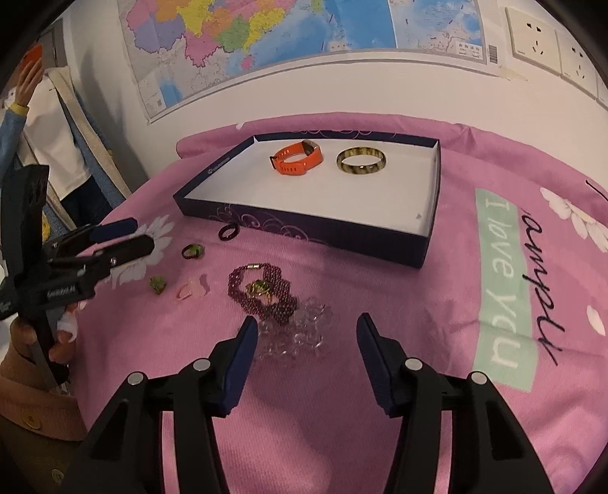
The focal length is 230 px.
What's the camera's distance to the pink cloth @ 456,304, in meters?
roughly 0.129 m
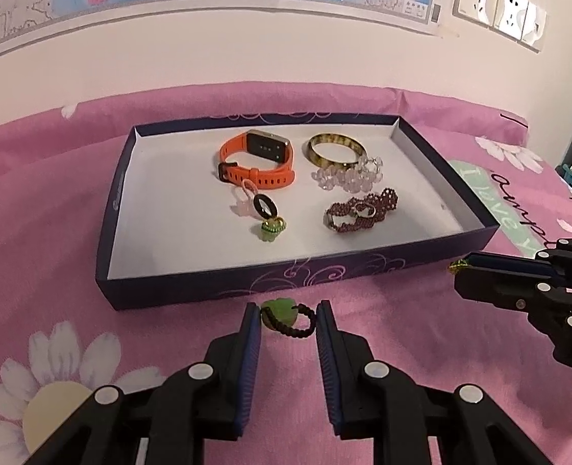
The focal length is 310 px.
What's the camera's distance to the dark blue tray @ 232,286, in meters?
roughly 0.178 m
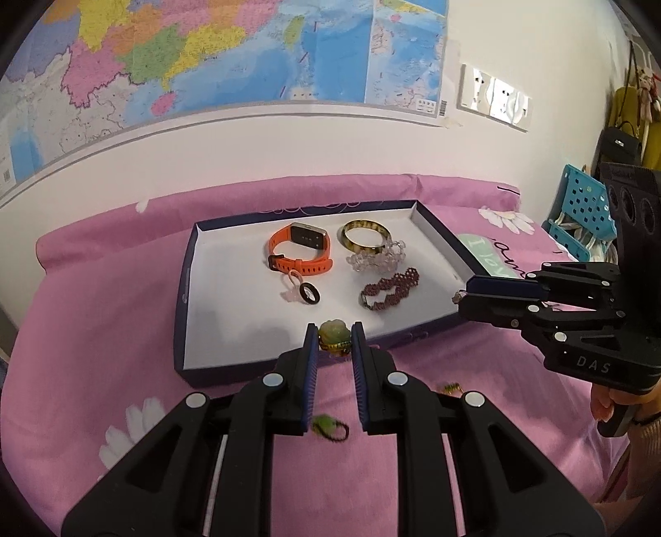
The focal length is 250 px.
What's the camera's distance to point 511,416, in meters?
roughly 0.146 m
